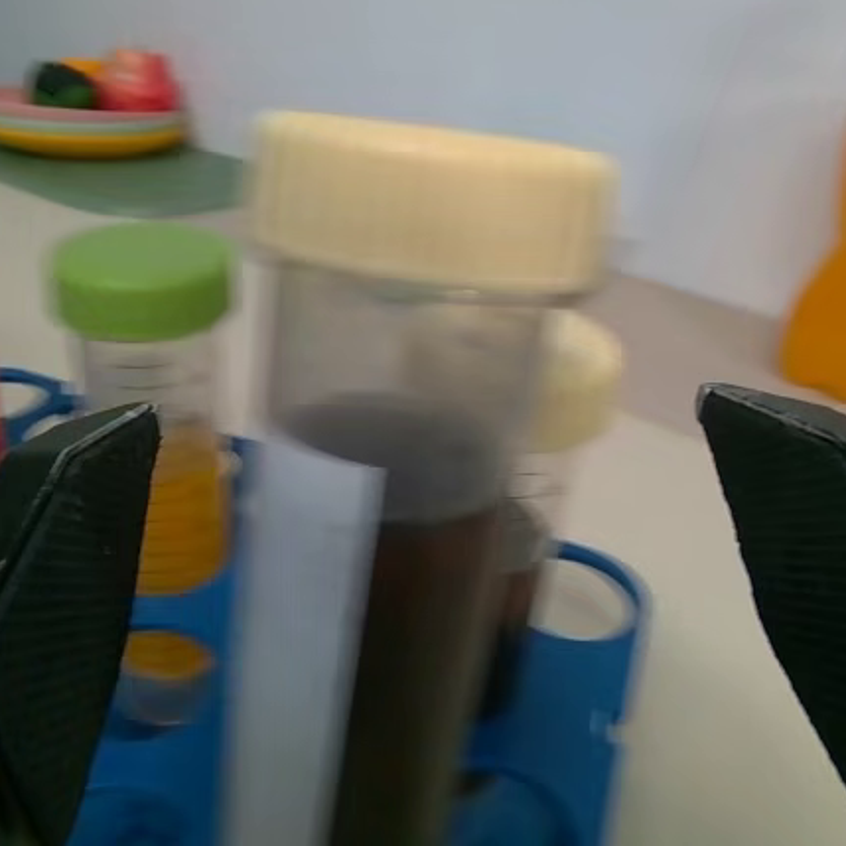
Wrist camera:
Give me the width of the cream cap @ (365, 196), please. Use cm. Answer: Just about 1.5 cm.
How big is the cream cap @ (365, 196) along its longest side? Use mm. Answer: About 37 mm.
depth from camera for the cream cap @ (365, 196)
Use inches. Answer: Roughly 2.9 in.
